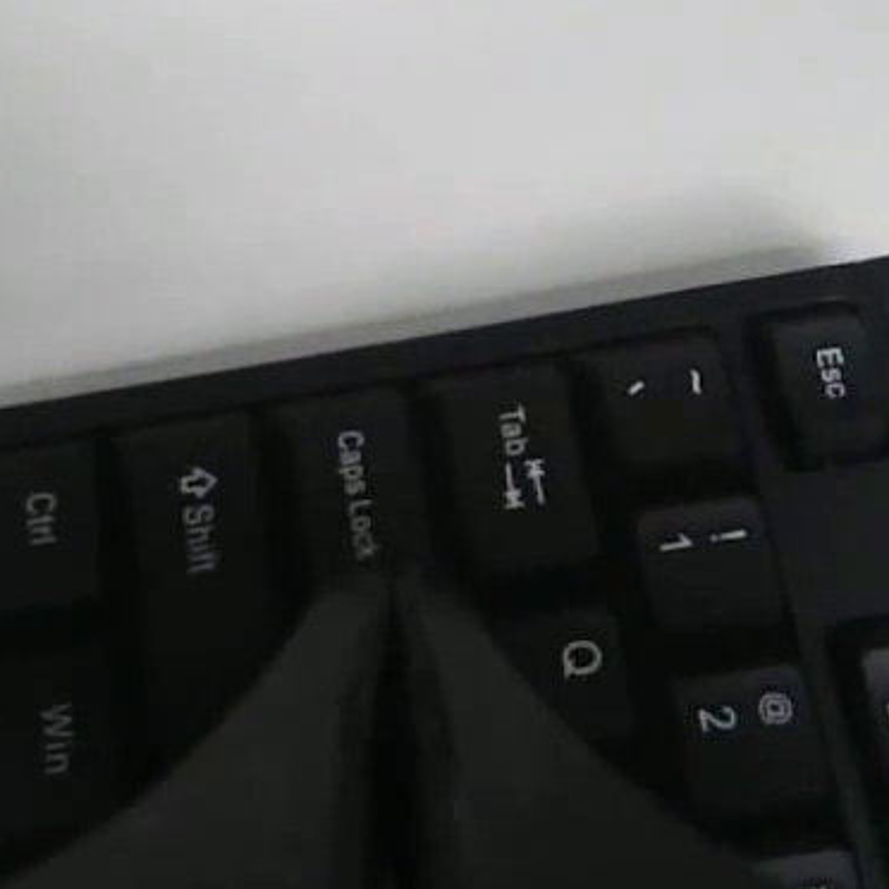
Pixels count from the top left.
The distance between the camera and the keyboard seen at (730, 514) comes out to 14 cm.
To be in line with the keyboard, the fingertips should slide 4 cm to the right.
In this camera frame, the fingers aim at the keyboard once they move up.
